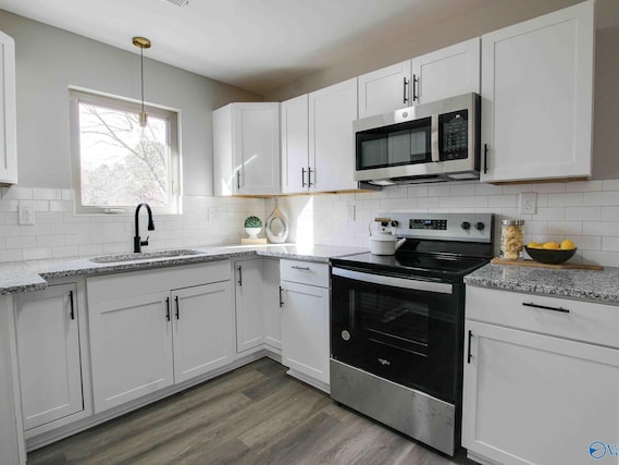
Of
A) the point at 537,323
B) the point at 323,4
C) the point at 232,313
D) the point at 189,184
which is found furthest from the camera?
the point at 189,184

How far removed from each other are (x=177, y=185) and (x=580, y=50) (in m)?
2.74

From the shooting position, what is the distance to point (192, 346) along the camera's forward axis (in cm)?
220

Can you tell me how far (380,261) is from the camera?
6.08 feet

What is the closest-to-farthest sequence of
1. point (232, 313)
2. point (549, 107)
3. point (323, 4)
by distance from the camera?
point (549, 107)
point (323, 4)
point (232, 313)

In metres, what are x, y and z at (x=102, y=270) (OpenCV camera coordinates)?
(-1.12, 0.21, 1.78)

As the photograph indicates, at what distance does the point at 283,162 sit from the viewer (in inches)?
110

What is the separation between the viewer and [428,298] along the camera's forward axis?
62.4 inches

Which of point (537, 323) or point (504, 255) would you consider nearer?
point (537, 323)

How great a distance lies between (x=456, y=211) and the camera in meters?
2.14

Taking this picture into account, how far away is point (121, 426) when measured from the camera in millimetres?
1851

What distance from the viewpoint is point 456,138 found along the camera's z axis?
1762 mm

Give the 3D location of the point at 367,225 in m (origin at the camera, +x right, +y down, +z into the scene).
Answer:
(0.45, -0.05, 2.60)

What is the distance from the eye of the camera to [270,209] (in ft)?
11.1

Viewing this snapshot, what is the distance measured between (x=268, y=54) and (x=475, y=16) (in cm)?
146

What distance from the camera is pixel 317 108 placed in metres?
2.51

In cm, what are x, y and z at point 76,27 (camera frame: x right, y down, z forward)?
(-153, -134, 215)

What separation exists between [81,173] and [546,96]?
2.85 meters

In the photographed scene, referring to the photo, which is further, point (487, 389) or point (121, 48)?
point (121, 48)

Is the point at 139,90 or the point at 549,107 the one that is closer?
the point at 549,107

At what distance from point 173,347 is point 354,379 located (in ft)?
3.78

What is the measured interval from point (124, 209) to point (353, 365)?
6.64 feet

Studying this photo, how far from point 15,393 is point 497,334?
6.52 ft
